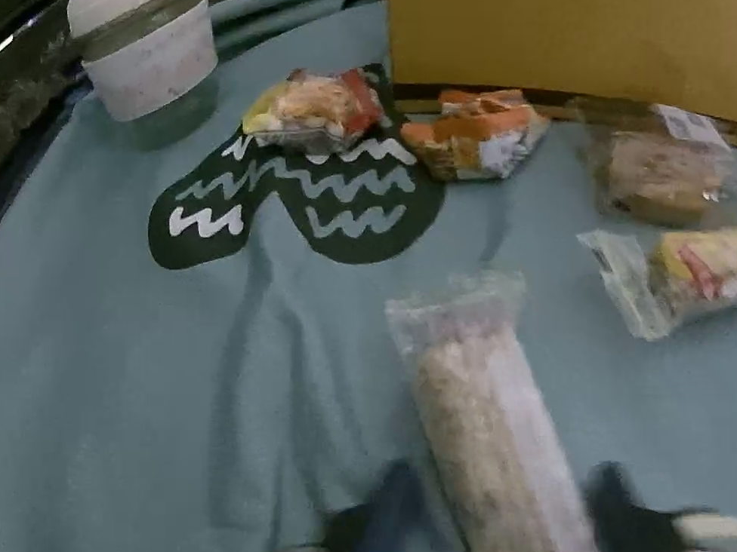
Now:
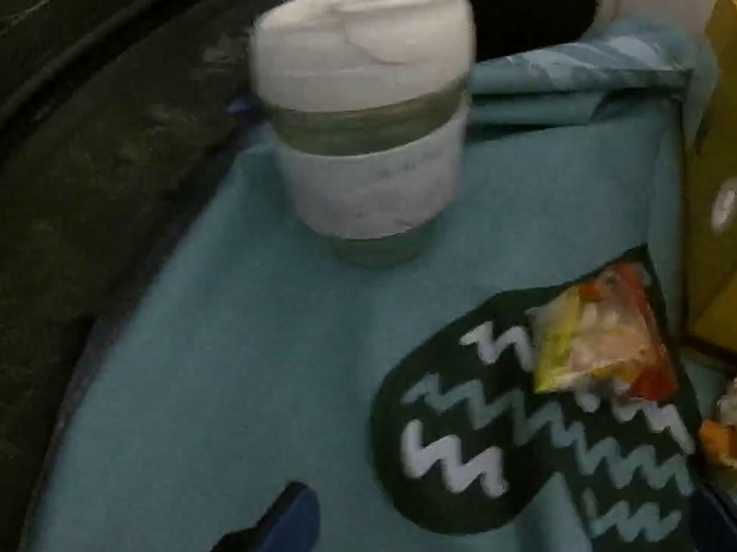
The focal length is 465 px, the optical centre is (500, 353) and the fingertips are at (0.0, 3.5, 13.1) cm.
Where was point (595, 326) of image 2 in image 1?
[297, 89]
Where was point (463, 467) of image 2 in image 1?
[213, 223]
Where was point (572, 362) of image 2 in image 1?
[272, 109]
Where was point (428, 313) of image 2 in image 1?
[201, 149]
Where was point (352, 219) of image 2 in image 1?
[137, 98]
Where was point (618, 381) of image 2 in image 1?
[330, 127]
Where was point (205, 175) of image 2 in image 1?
[49, 117]
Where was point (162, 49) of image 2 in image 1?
[18, 48]
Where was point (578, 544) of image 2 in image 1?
[292, 240]
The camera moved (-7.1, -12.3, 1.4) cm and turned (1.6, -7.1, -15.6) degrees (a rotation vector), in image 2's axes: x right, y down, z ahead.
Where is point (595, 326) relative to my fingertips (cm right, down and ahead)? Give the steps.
Same point in image 1: (297, 89)
Lens distortion: too large to triangulate
Depth by eye ≈ 16.8 cm
Right of the camera = (x − centre x) × depth ÷ focal length = (595 − 500) × 16.8 ÷ 465 = 3.4 cm
Down from the camera = (y − centre y) × depth ÷ focal length = (326 − 353) × 16.8 ÷ 465 = -1.0 cm
Offset = (right, down, depth) − fingertips = (3.4, -1.0, 16.8) − (0.0, 3.5, 13.1) = (3.4, -4.5, 3.7) cm
Is that point where the fingertips would close? no
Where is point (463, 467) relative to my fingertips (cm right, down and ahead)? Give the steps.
Same point in image 1: (213, 223)
Lens distortion: too large to triangulate
Depth by eye ≈ 16.8 cm
Right of the camera = (x − centre x) × depth ÷ focal length = (463 − 500) × 16.8 ÷ 465 = -1.3 cm
Down from the camera = (y − centre y) × depth ÷ focal length = (467 − 353) × 16.8 ÷ 465 = 4.1 cm
Offset = (right, down, depth) − fingertips = (-1.3, 4.1, 16.8) − (0.0, 3.5, 13.1) = (-1.3, 0.6, 3.7) cm
Is that point where the fingertips would close? no
